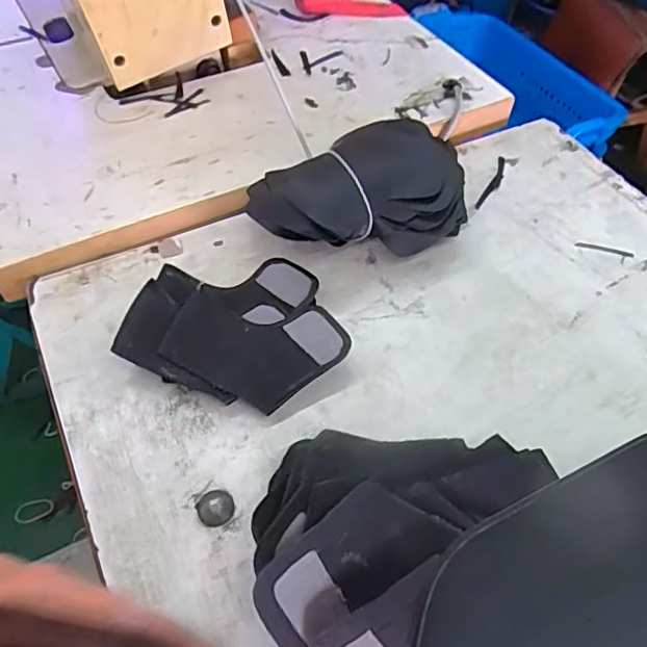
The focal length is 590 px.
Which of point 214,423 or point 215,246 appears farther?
point 215,246

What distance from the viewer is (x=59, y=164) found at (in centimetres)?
55.0

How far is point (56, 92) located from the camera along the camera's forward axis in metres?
0.627

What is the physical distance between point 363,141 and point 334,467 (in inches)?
12.73

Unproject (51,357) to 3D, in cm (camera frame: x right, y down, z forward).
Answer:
(-20.6, 2.6, 44.6)

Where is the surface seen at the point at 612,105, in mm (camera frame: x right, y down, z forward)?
(688, -519, 1400)

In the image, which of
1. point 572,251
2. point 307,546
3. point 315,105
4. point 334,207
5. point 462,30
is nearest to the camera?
point 307,546

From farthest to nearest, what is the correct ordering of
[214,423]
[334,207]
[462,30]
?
[462,30]
[334,207]
[214,423]

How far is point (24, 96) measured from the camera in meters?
0.619

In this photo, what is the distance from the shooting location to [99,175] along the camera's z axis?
1.782ft

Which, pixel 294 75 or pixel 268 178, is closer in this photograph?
pixel 268 178

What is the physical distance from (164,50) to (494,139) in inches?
14.15

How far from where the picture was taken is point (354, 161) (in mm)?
523

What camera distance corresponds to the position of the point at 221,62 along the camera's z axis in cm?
70.1

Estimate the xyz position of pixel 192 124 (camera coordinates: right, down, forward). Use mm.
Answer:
(-133, -203, 598)

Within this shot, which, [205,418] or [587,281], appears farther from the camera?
[587,281]

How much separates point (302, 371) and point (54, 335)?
0.197 m

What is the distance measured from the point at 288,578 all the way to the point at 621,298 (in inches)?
14.60

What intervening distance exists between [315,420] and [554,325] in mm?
216

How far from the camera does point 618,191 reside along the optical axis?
0.589 m

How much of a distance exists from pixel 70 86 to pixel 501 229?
1.570ft

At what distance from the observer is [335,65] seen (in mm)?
676

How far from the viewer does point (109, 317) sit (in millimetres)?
464
